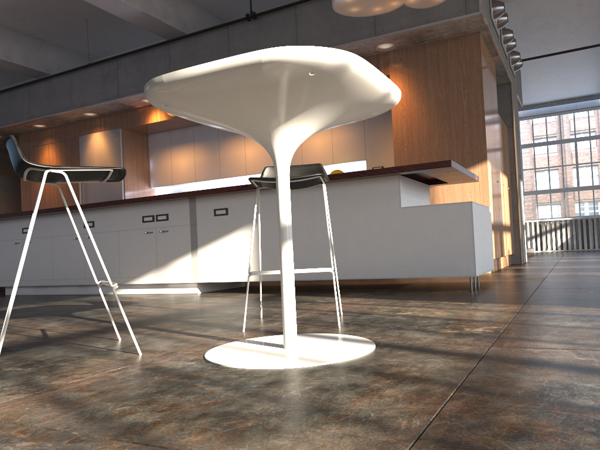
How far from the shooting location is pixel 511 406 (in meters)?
1.13

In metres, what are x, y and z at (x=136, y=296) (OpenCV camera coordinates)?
(-1.80, 0.58, 5.03)

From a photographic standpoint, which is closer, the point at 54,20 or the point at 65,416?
the point at 65,416

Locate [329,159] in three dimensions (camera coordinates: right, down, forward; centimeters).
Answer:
(10, -108, 724)

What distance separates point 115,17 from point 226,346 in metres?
7.34

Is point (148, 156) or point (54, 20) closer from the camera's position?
point (54, 20)

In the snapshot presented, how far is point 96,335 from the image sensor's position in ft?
8.27

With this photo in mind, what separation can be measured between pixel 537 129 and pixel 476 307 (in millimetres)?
12790

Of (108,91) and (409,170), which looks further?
(108,91)

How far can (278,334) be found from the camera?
2278mm

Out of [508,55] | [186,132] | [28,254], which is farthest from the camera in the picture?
[186,132]

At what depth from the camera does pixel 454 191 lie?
5.92 meters

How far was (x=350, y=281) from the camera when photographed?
5622 millimetres

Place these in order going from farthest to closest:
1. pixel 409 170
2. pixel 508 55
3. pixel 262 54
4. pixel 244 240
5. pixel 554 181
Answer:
pixel 554 181 > pixel 508 55 > pixel 244 240 > pixel 409 170 > pixel 262 54

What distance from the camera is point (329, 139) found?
7.24m

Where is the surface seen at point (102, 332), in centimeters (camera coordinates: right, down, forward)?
(-111, 49, 262)

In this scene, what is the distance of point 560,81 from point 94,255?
35.9 ft

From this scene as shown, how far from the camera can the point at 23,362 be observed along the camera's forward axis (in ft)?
6.30

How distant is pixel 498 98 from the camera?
7845 millimetres

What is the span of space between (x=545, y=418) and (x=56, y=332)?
2.47m

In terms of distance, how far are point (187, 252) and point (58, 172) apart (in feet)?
10.2

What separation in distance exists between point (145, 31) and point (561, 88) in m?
9.61

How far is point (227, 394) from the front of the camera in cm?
135
